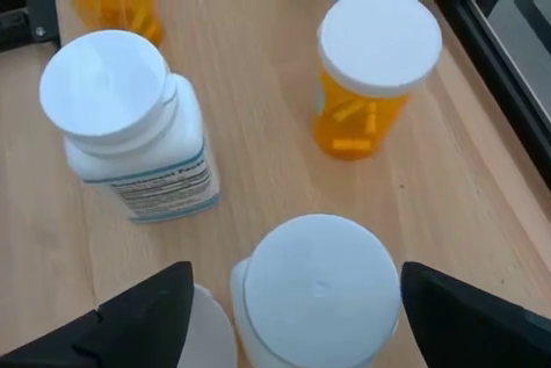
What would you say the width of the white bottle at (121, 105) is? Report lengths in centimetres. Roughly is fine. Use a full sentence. The white bottle at (121, 105) measures 5 cm across.
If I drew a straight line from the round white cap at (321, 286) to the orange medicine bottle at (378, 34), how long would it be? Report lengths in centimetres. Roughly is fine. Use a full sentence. The Euclidean distance from the round white cap at (321, 286) to the orange medicine bottle at (378, 34) measures 10 cm.
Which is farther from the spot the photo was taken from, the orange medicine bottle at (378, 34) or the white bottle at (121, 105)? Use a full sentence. Of the orange medicine bottle at (378, 34) and the white bottle at (121, 105), the more remote from the camera is the orange medicine bottle.
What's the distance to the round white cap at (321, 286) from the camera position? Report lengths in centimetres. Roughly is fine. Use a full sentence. The range from the camera to the round white cap at (321, 286) is 9 cm.
